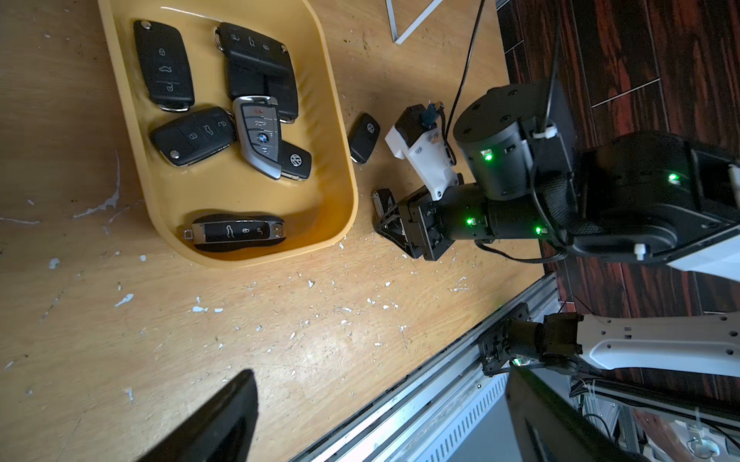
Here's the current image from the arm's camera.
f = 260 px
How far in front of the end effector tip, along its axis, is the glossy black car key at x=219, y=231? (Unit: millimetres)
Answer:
144 mm
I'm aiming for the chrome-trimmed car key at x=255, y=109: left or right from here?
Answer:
left
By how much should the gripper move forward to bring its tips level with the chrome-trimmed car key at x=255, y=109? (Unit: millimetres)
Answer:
212 mm
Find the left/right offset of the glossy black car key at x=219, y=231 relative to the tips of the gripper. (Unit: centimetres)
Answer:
left 14.2 cm
